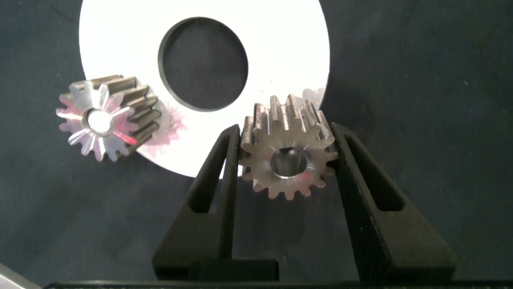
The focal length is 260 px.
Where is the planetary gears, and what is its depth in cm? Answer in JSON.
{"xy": [287, 157], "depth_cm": 11.5}
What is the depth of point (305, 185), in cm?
11.3
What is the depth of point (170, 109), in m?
0.153
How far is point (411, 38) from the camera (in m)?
0.137
